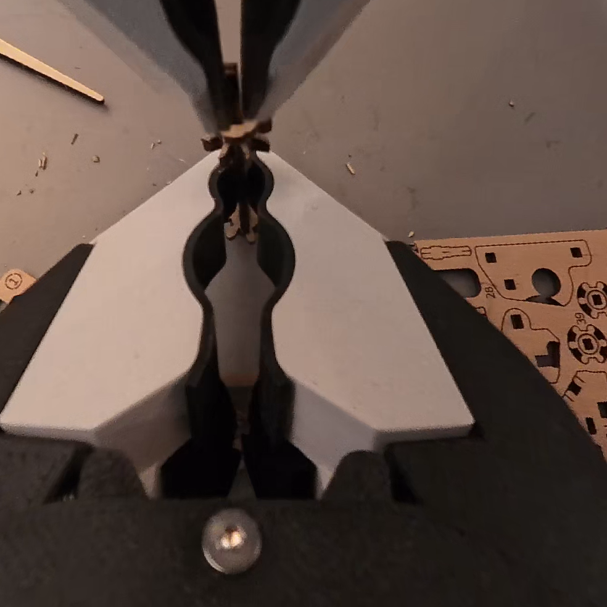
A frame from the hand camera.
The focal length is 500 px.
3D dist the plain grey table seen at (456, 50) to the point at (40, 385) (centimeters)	18.7
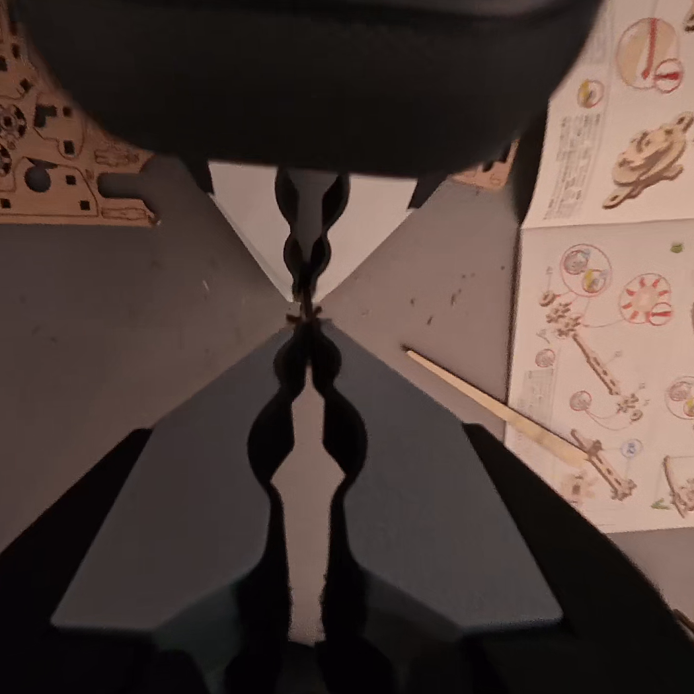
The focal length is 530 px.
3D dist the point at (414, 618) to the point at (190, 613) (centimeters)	2.8
